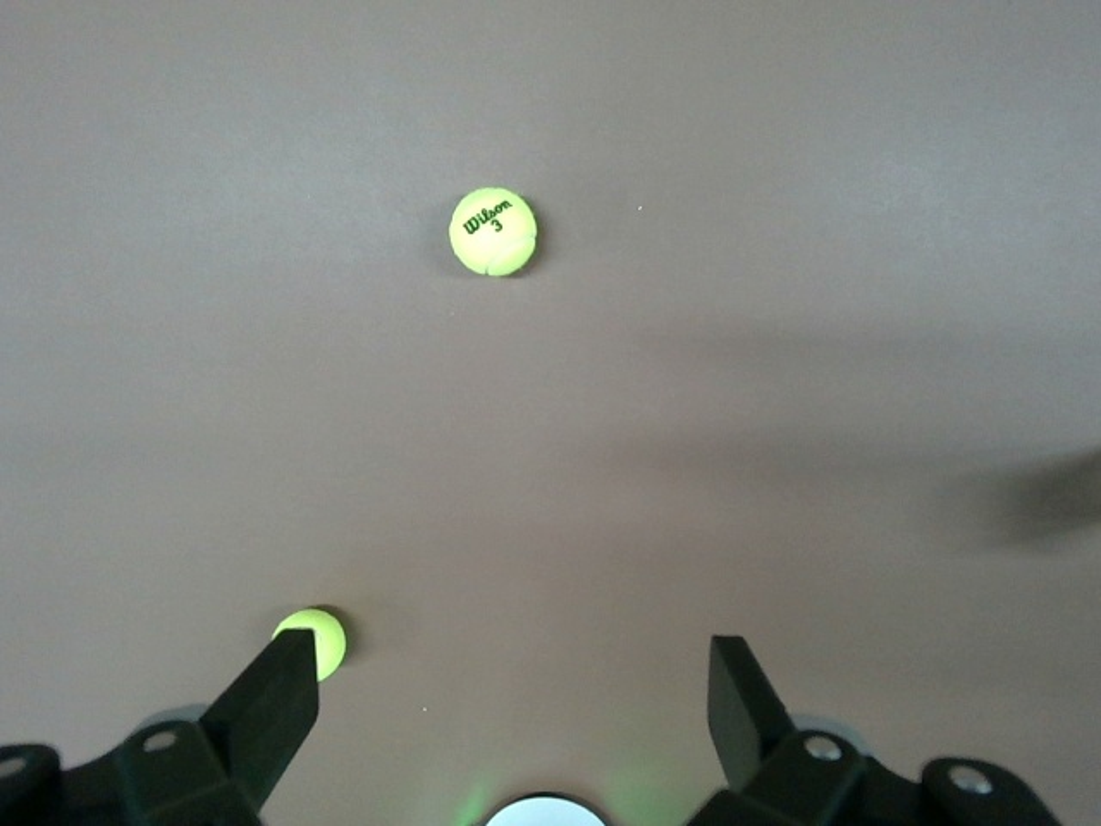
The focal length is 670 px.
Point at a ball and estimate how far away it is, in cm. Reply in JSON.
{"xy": [491, 233], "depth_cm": 51.0}
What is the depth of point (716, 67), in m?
0.535
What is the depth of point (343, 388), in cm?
60.2
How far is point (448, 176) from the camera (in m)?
0.558
